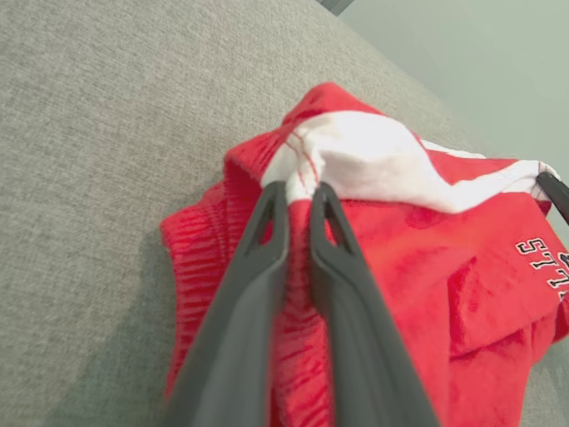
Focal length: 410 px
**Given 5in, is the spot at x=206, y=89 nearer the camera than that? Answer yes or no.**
no

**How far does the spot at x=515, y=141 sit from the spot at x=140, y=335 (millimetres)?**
978mm

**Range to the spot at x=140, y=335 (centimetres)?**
11.7cm

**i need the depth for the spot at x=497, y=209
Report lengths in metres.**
0.241m

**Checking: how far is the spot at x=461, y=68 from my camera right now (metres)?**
0.732m

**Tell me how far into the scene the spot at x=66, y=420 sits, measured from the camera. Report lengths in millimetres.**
100mm

